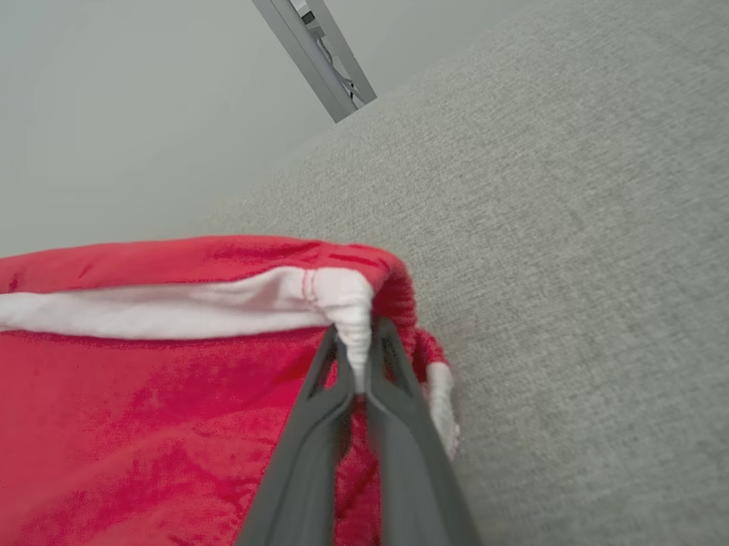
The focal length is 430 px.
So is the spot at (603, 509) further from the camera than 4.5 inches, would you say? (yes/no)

no

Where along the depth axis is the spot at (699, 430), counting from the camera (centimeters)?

about 8 centimeters

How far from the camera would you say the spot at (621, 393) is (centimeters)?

about 9 centimeters

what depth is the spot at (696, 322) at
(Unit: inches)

about 4 inches

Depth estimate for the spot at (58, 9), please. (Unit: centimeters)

about 49 centimeters

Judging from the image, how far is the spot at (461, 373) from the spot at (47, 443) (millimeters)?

about 147 millimeters

